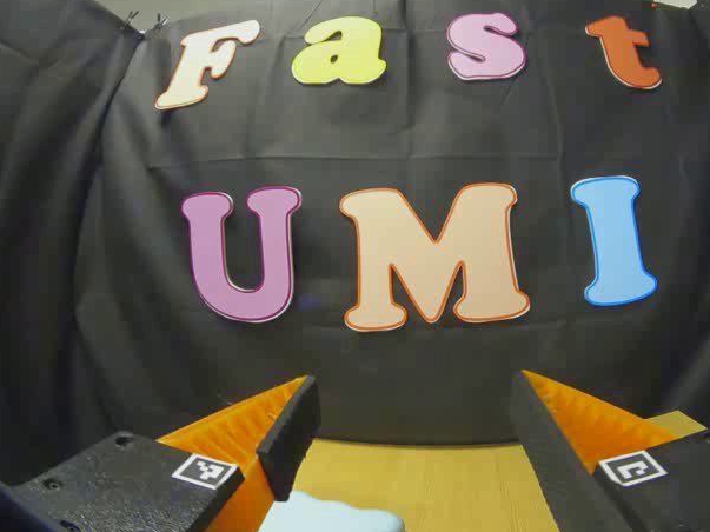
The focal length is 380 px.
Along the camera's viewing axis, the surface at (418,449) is sixty-nine centimetres out.
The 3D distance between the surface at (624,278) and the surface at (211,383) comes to ninety-two centimetres.
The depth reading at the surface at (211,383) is eighty centimetres.
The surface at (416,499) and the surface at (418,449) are nineteen centimetres apart.
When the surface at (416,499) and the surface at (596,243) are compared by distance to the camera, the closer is the surface at (416,499).
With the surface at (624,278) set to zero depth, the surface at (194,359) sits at twenty centimetres.
